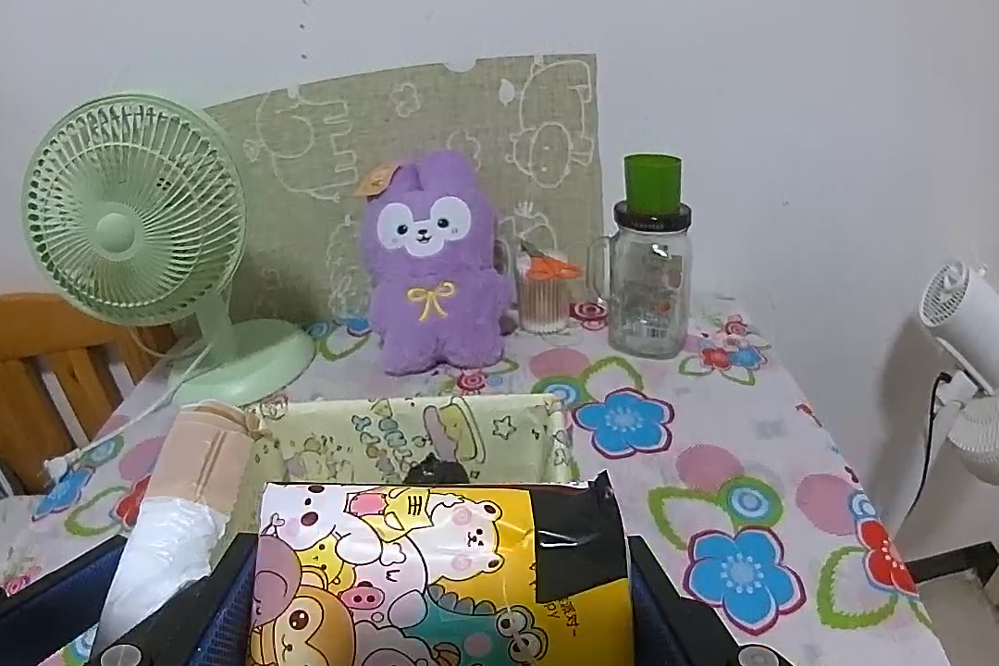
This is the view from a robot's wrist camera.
Is the gripper opening of 20cm too narrow to fit around the purple plush toy?
Nope
The green lid is the target. Which way does the purple plush toy have to move in the image to reach it, right or left?
right
Toward the purple plush toy at 441,296, how far does the green desk fan at 132,191 need to go in each camera direction: left/right, up/down, forward/back? (in cm) Use signs: + is right and up and forward.
25, -7, 14
Considering only the image's vertical axis, to reach the purple plush toy, which way does the green lid need to move?
down
